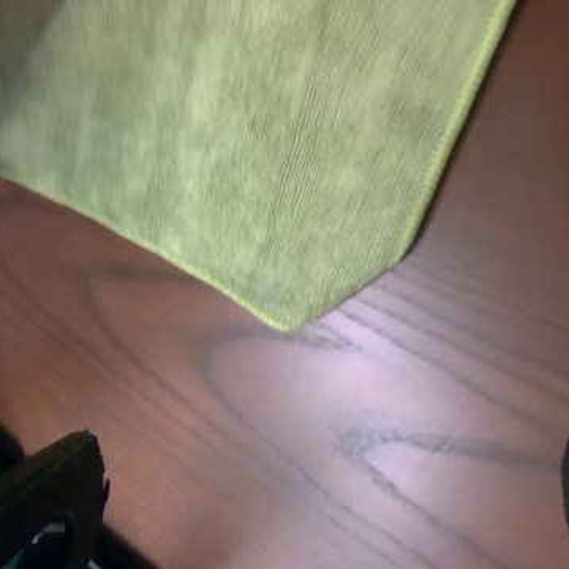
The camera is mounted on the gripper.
Lateral offset direction of the cloth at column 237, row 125 relative to the TCP: left or right? -> left
Tool tip moves 30 cm along its heading. Still short of the cloth afterwards? Write 1 for yes and 0 for no. -> 0
